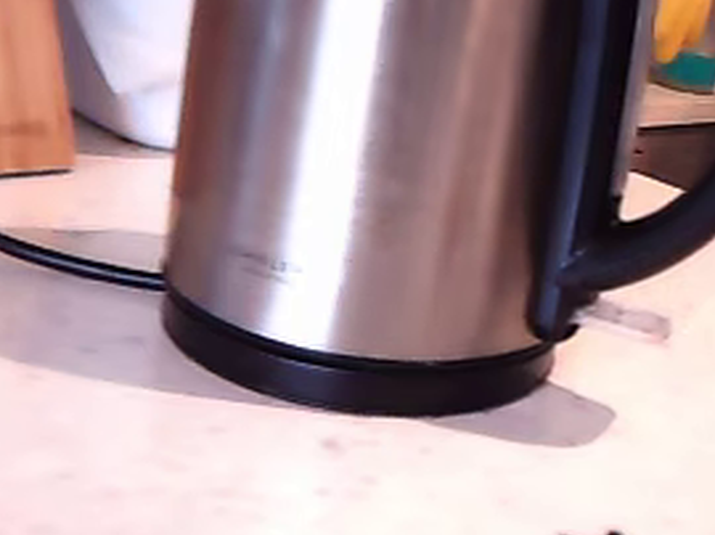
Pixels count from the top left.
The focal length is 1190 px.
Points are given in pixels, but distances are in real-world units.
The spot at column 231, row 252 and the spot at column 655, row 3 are 16 cm apart.
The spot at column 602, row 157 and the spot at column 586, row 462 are 10 cm apart.
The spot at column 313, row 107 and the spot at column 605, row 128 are 9 cm apart.
